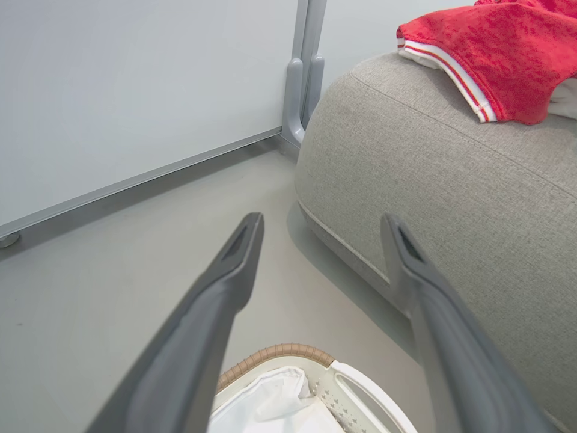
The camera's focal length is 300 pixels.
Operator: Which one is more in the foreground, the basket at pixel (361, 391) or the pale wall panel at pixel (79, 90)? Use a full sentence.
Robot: Checking the basket at pixel (361, 391) against the pale wall panel at pixel (79, 90), the one with less depth is the basket.
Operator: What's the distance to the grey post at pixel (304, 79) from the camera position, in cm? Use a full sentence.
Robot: The distance between the lens and the grey post at pixel (304, 79) is 66 centimeters.
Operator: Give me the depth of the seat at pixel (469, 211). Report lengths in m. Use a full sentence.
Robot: Relative to the camera, the seat at pixel (469, 211) sits at a depth of 0.28 meters.
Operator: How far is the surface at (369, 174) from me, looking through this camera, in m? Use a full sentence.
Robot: Measured from the camera, the surface at (369, 174) is 0.34 meters away.
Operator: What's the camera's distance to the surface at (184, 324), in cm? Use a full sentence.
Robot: From the viewpoint of this photo, the surface at (184, 324) is 7 centimeters away.
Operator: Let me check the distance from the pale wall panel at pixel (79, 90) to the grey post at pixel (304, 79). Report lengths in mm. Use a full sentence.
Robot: Between the pale wall panel at pixel (79, 90) and the grey post at pixel (304, 79), the distance is 439 millimeters.
